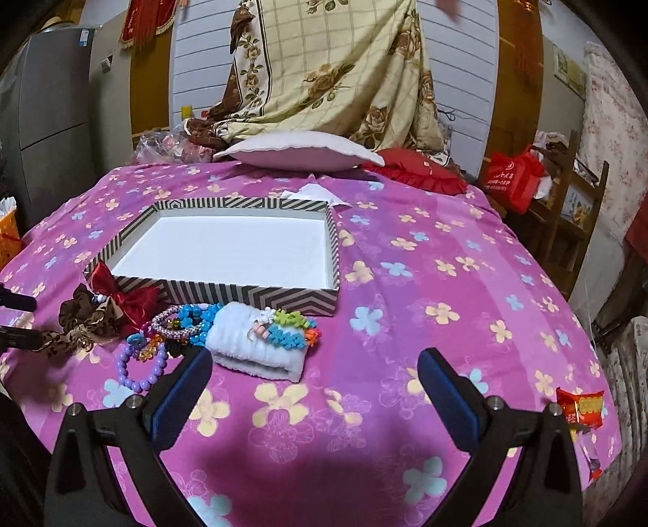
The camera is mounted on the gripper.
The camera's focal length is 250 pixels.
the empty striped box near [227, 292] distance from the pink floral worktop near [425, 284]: 0.246 m.
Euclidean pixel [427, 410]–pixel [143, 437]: 0.201 m.
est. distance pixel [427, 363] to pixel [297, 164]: 0.611 m.
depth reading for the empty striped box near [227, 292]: 0.229 m.
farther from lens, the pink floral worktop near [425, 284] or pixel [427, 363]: The pink floral worktop near [425, 284].
